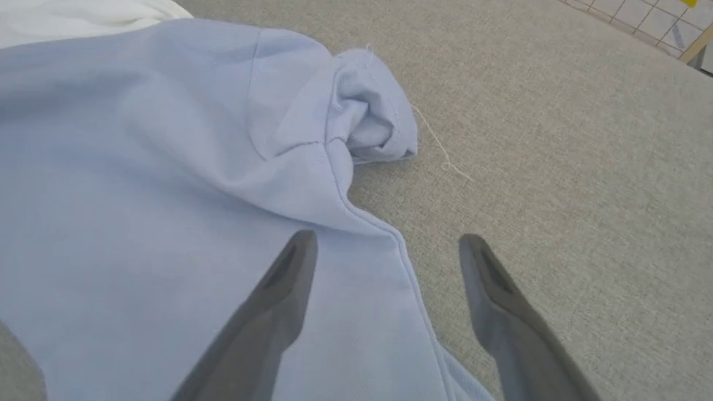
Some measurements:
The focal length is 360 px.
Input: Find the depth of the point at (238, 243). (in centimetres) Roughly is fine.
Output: The depth is 18 cm.
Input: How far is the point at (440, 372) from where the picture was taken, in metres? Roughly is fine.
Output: I'd estimate 0.15 m.
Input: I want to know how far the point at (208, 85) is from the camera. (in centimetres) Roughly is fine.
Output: It's about 21 cm away.
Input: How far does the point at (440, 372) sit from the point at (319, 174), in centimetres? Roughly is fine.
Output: Looks like 10 cm.
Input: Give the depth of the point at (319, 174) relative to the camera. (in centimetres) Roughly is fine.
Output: Roughly 16 cm from the viewpoint.
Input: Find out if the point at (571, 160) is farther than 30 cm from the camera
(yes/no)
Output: No
